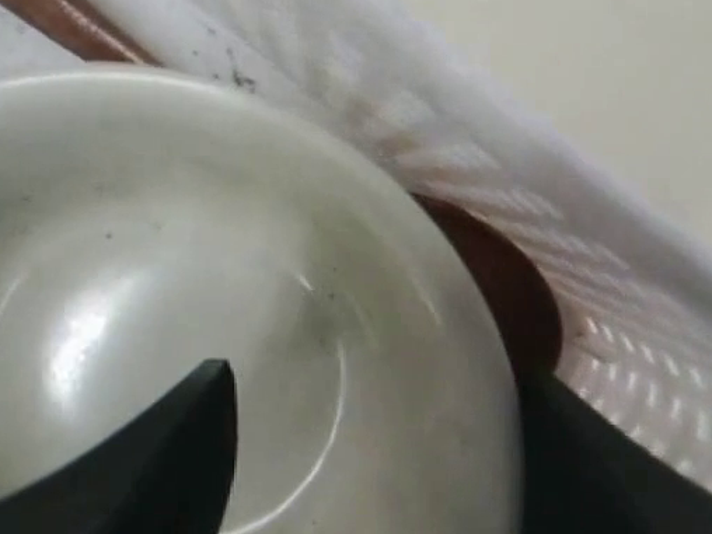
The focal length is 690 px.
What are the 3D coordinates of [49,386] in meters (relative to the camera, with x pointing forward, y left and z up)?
(0.146, 0.064, -0.025)

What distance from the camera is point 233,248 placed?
145mm

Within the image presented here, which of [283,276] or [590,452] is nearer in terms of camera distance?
[590,452]

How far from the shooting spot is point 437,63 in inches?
6.13

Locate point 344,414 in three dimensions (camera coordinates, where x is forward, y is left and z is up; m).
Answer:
(0.149, 0.003, -0.031)

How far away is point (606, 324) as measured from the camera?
0.542 feet

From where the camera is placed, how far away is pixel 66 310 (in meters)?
0.145

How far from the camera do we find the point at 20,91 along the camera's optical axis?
4.32 inches

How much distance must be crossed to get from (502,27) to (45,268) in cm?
11.1

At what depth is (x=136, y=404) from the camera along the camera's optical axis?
149 millimetres

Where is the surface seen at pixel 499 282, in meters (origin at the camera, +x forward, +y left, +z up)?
(0.149, -0.031, -0.003)

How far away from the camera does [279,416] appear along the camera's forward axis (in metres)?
0.150

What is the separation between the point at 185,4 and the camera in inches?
6.00

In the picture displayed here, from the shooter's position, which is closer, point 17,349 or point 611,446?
point 611,446

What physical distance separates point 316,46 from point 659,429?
0.122m

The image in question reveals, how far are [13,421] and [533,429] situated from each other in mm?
104

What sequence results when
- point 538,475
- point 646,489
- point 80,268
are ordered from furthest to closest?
point 80,268 > point 538,475 > point 646,489

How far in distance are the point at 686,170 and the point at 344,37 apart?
0.085m

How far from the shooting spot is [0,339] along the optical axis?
14.2 centimetres

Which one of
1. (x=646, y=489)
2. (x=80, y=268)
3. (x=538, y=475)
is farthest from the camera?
(x=80, y=268)

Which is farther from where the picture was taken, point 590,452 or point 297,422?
point 297,422

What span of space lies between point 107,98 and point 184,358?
0.060 meters

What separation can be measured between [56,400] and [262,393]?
0.042 metres
